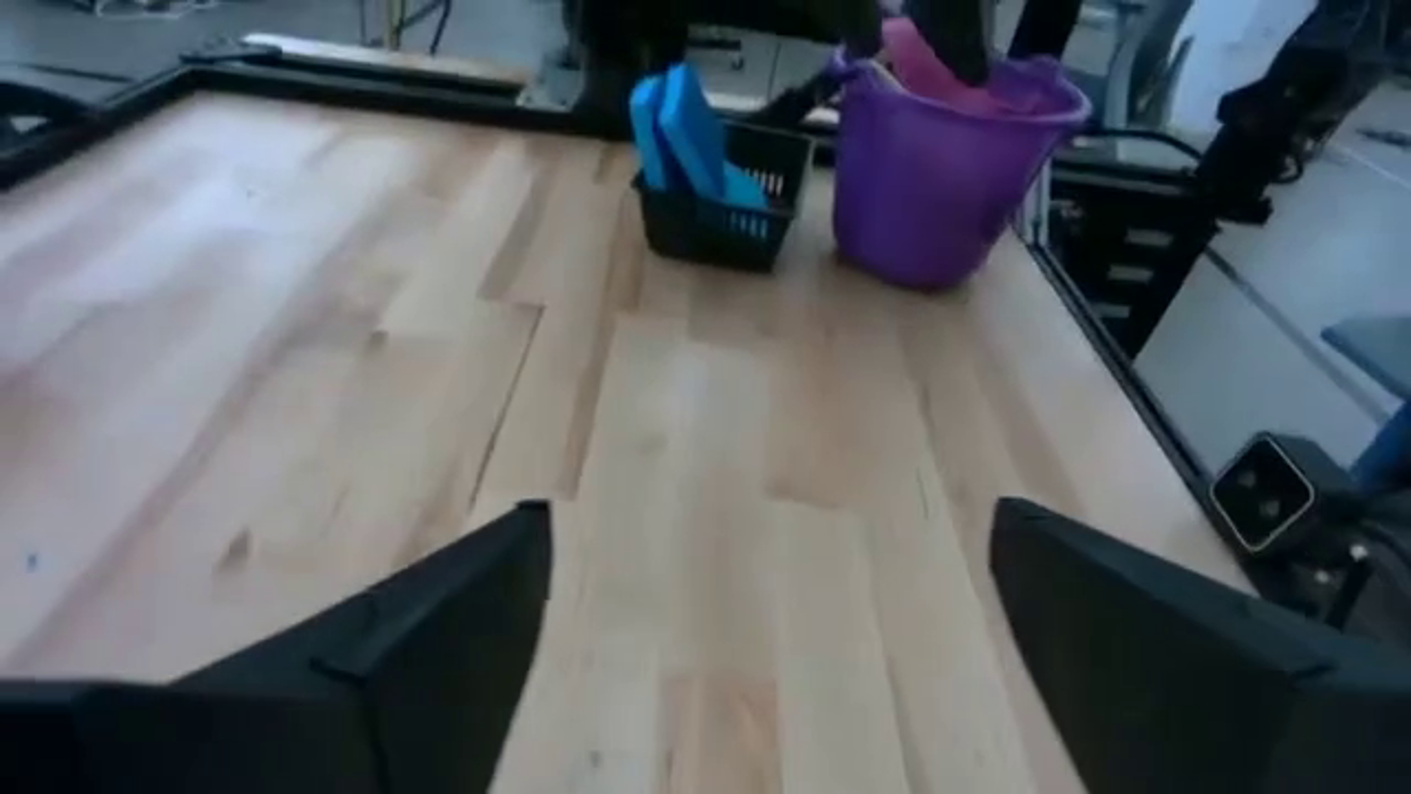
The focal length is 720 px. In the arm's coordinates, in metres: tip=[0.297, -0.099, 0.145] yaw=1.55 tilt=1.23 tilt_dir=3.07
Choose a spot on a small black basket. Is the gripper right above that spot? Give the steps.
Small black basket: at (713, 232)
Where the gripper would land: below the picture
Offset right in the picture ≈ 0.006 m
Offset up in the picture ≈ 0.371 m
Picture right, in the arm's axes = (cos(yaw), sin(yaw)) = (cos(1.55), sin(1.55)) = (0.021, 1.000)
Picture up, in the arm's axes = (-sin(yaw), cos(yaw)) = (-1.000, 0.021)
Move = offset right × picture right + offset up × picture up = 0.006 × (0.021, 1.000) + 0.371 × (-1.000, 0.021) = (-0.371, 0.014) m
Target = tip + move = (0.297, -0.099) + (-0.371, 0.014) = (-0.074, -0.085) m
Distance to move = √((-0.371)² + 0.014²) = 0.371 m
Lined up (within 0.02 m)? 0.371 ≥ 0.02, so no
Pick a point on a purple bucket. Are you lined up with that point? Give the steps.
Purple bucket: at (938, 164)
Where the gripper would land: below the picture
Offset right in the picture ≈ 0.134 m
Offset up in the picture ≈ 0.353 m
Picture right, in the arm's axes = (cos(yaw), sin(yaw)) = (cos(1.55), sin(1.55)) = (0.021, 1.000)
Picture up, in the arm's axes = (-sin(yaw), cos(yaw)) = (-1.000, 0.021)
Move = offset right × picture right + offset up × picture up = 0.134 × (0.021, 1.000) + 0.353 × (-1.000, 0.021) = (-0.350, 0.141) m
Target = tip + move = (0.297, -0.099) + (-0.350, 0.141) = (-0.053, 0.042) m
Distance to move = √((-0.350)² + 0.141²) = 0.377 m
Lined up (within 0.02 m)? 0.377 ≥ 0.02, so no
